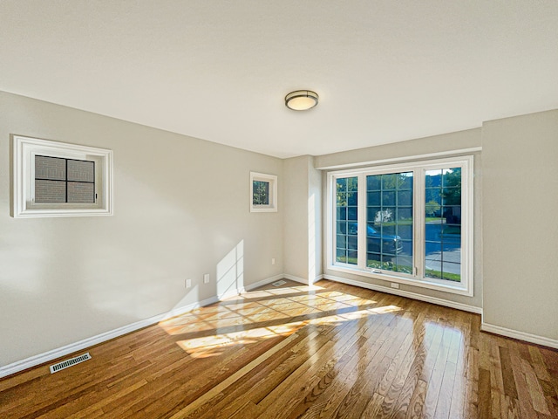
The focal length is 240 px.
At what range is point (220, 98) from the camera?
7.55ft

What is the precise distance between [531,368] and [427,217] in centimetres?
212

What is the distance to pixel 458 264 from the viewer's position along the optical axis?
11.9 feet

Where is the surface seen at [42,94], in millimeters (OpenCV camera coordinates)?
(-2190, -1061, 2238)

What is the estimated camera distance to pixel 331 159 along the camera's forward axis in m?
4.62

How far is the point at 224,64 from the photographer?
69.1 inches

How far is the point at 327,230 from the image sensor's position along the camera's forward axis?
500 centimetres

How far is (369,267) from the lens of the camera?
4527 mm

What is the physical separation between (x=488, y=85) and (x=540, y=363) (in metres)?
2.64

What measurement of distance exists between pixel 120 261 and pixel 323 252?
3579 millimetres

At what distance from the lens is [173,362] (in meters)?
2.36

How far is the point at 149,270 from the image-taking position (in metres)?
3.08

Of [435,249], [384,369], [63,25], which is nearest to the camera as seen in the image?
[63,25]

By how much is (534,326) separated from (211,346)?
354 centimetres

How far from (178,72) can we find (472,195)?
3.94 metres

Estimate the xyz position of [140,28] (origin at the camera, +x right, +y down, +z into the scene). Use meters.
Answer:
(-0.81, -1.06, 1.42)

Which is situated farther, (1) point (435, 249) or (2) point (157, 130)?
(1) point (435, 249)

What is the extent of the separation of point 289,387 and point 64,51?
2999mm

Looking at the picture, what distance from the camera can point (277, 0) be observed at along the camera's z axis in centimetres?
123

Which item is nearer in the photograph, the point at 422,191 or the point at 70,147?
the point at 70,147

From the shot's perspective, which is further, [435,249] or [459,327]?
[435,249]

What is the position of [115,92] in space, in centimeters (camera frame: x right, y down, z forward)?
(-149, -106, 221)

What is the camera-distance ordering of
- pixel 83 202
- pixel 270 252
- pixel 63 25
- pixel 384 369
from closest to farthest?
pixel 63 25 < pixel 384 369 < pixel 83 202 < pixel 270 252
